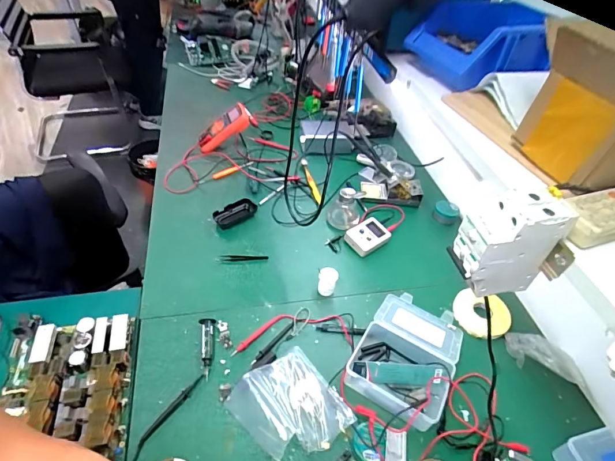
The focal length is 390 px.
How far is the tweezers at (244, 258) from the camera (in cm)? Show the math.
Edges: (219, 258), (268, 258)
Real span parallel to the image plane ~ 11.3 cm
Span in the image = 268 - 219 = 49 px
Distance = focal length * real span / span in the image = 390 * 11.3 / 49 = 89.9 cm
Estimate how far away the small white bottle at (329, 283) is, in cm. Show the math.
Edges: (328, 266), (328, 296)
Real span parallel to the image plane ~ 6.3 cm
Span in the image = 296 - 266 = 30 px
Distance = focal length * real span / span in the image = 390 * 6.3 / 30 = 81.9 cm
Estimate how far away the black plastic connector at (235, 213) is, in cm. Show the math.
Edges: (215, 223), (255, 203)
Real span parallel to the image plane ~ 11.0 cm
Span in the image = sqrt((255 - 215)**2 + (223 - 203)**2) = 45 px
Distance = focal length * real span / span in the image = 390 * 11.0 / 45 = 95.3 cm
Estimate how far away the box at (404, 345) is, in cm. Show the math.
Edges: (448, 312), (388, 412)
Real span parallel to the image plane ~ 21.8 cm
Span in the image = sqrt((448 - 388)**2 + (412 - 312)**2) = 117 px
Distance = focal length * real span / span in the image = 390 * 21.8 / 117 = 72.7 cm
